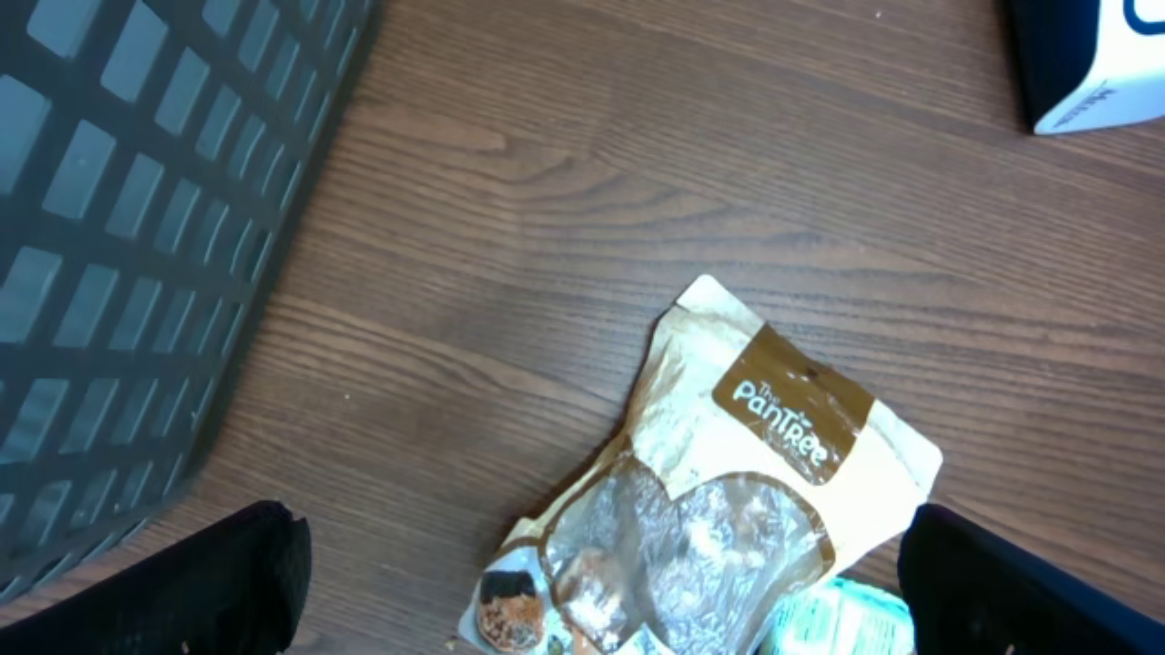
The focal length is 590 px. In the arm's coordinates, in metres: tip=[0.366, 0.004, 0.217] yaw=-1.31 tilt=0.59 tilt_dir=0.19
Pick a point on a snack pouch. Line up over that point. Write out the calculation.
Snack pouch: at (761, 473)
Going straight down, the gripper lands at: (562, 445)
Gap right in the picture ≈ 0.095 m
Gap up in the picture ≈ -0.011 m
Picture right, in the arm's axes = (cos(yaw), sin(yaw)) = (cos(-1.31), sin(-1.31)) = (0.258, -0.966)
Picture up, in the arm's axes = (-sin(yaw), cos(yaw)) = (0.966, 0.258)
Move = gap right · picture right + gap up · picture up = 0.095 · (0.258, -0.966) + (-0.011) · (0.966, 0.258) = (0.014, -0.095) m
Target = tip + move = (0.366, 0.004) + (0.014, -0.095) = (0.380, -0.091) m
Distance to move = √(0.014² + (-0.095)²) = 0.096 m
Lined up already (within 0.02 m)? 0.096 ≥ 0.02, so no
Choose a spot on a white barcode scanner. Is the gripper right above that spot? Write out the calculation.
White barcode scanner: at (1089, 42)
Going straight down, the gripper lands at: (562, 445)
Gap right in the picture ≈ 0.261 m
Gap up in the picture ≈ 0.204 m
Picture right, in the arm's axes = (cos(yaw), sin(yaw)) = (cos(-1.31), sin(-1.31)) = (0.258, -0.966)
Picture up, in the arm's axes = (-sin(yaw), cos(yaw)) = (0.966, 0.258)
Move = gap right · picture right + gap up · picture up = 0.261 · (0.258, -0.966) + 0.204 · (0.966, 0.258) = (0.264, -0.199) m
Target = tip + move = (0.366, 0.004) + (0.264, -0.199) = (0.630, -0.195) m
Distance to move = √(0.264² + (-0.199)²) = 0.331 m
Lined up (within 0.02 m)? 0.331 ≥ 0.02, so no
